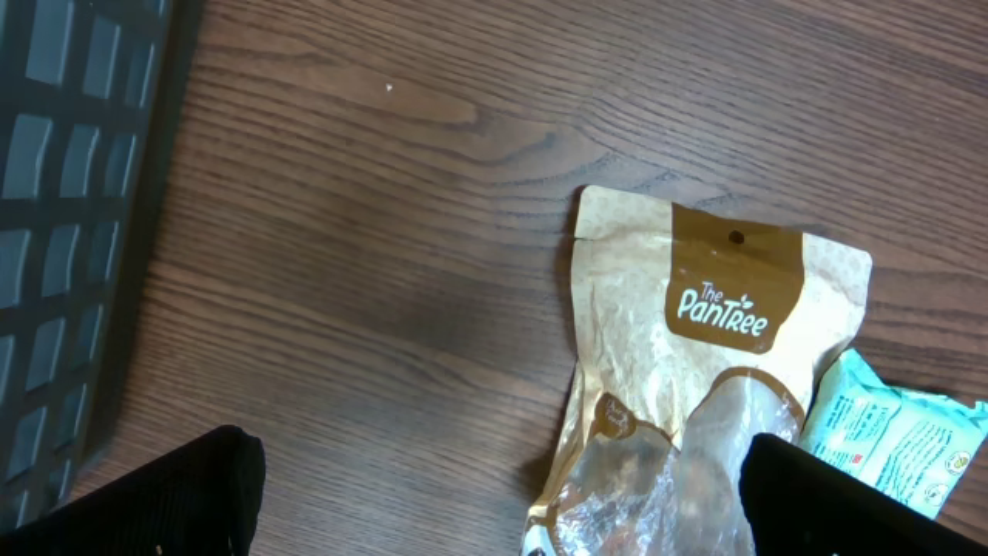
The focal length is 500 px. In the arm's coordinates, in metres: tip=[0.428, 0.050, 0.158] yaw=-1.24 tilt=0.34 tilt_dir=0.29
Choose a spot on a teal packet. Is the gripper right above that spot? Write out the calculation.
Teal packet: at (897, 434)
Where the gripper would land: (490, 308)
Gap right in the picture ≈ 0.197 m
Gap up in the picture ≈ -0.056 m
Picture right, in the arm's axes = (cos(yaw), sin(yaw)) = (cos(-1.24), sin(-1.24)) = (0.325, -0.946)
Picture up, in the arm's axes = (-sin(yaw), cos(yaw)) = (0.946, 0.325)
Move = gap right × picture right + gap up × picture up = 0.197 × (0.325, -0.946) + (-0.056) × (0.946, 0.325) = (0.011, -0.205) m
Goal = tip + move = (0.428, 0.050) + (0.011, -0.205) = (0.439, -0.155) m
Length of the move = √(0.011² + (-0.205)²) = 0.205 m
Lined up (within 0.02 m)? 0.205 ≥ 0.02, so no
